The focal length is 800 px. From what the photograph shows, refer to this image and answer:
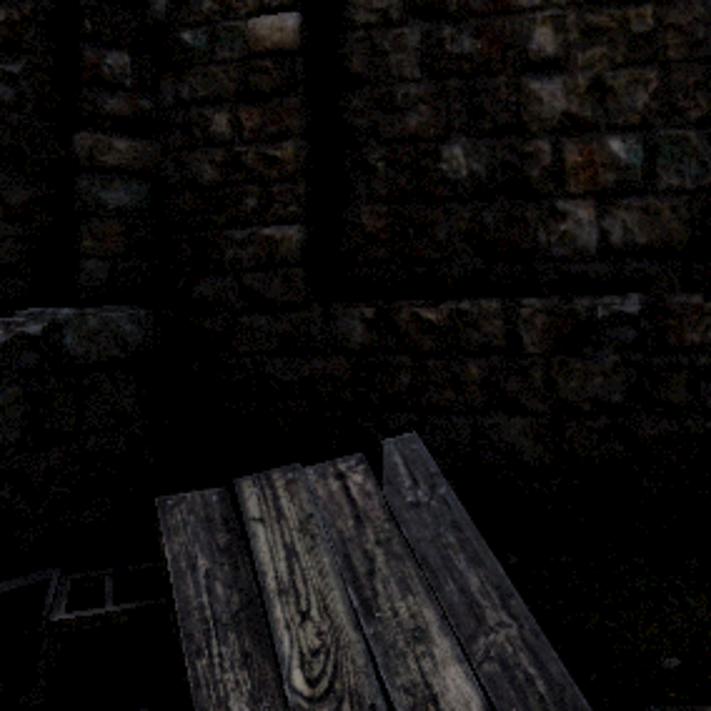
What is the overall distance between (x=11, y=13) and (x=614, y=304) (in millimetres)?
5018

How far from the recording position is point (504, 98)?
5738mm

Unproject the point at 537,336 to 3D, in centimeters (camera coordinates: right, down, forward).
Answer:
(131, -14, 562)

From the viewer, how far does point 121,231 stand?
6612mm

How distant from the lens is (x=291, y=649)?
12.8 feet

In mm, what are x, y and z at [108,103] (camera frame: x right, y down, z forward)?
(-1877, -1998, 6441)

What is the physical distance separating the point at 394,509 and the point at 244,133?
131 inches

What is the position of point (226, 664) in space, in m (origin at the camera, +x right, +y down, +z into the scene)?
(-0.49, 1.27, 3.90)

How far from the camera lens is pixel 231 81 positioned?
634cm

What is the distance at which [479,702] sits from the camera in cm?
363

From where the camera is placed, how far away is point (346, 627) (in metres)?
3.96

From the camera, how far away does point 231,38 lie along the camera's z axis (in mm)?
6303

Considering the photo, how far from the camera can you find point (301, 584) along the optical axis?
4.17 meters

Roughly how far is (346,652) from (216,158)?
3.99m

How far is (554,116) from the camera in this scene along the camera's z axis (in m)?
5.60
